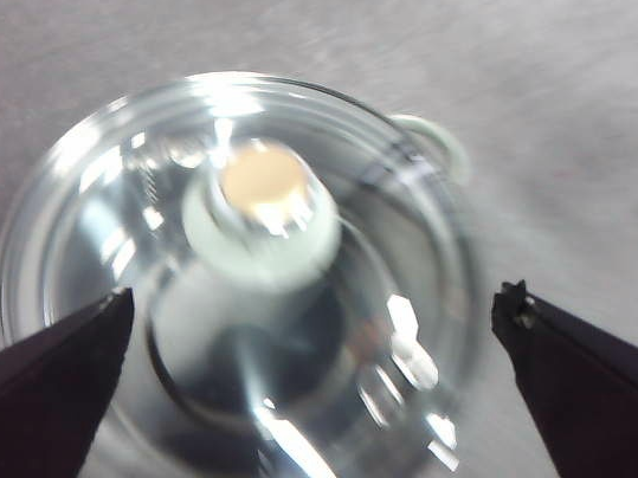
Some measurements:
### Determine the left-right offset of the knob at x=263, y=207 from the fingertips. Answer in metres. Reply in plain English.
Lining my fingers up with the knob at x=263, y=207 takes a sideways move of 0.02 m to the left.

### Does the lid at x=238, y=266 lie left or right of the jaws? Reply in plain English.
The lateral correction needed for the lid at x=238, y=266 is to the left.

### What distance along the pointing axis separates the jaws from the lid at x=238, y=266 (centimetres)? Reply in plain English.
The axial distance from the jaws to the lid at x=238, y=266 is 10 cm.

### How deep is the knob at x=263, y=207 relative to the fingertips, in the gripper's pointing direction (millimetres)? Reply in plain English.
The knob at x=263, y=207 lies ahead of the gripper tips, along the gripper axis, by 98 mm.

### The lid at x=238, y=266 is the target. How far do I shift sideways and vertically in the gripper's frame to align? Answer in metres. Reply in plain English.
The in-plane displacement from the gripper axis to the lid at x=238, y=266 amounts to 0.04 m to the left and 0.04 m down.

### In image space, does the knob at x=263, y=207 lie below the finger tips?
No.

